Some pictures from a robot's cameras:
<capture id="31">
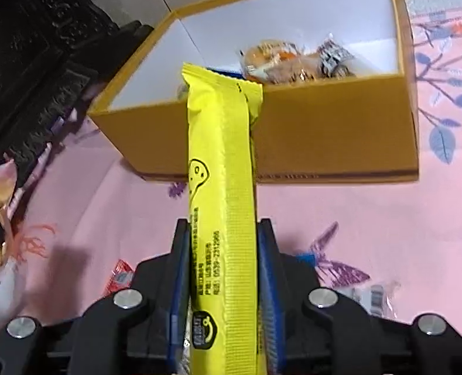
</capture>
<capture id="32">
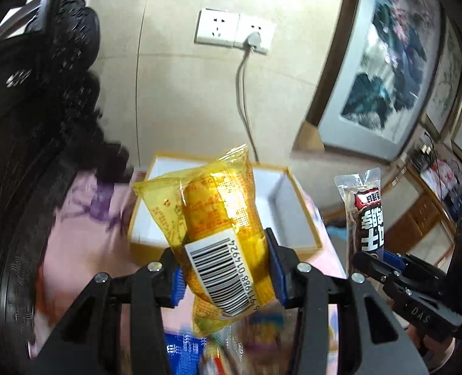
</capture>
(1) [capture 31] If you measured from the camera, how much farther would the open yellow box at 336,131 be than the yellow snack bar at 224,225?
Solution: about 15.6cm
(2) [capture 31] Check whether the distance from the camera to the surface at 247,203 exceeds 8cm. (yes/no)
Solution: yes
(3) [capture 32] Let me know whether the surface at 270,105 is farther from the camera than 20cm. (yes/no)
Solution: yes
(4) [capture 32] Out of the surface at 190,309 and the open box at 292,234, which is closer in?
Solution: the surface at 190,309
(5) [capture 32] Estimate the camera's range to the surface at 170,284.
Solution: about 6.9cm
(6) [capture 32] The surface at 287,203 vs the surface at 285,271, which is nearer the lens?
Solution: the surface at 285,271
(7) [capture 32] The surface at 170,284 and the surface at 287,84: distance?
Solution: about 50.8cm
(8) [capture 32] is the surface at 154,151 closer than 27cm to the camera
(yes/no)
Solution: no
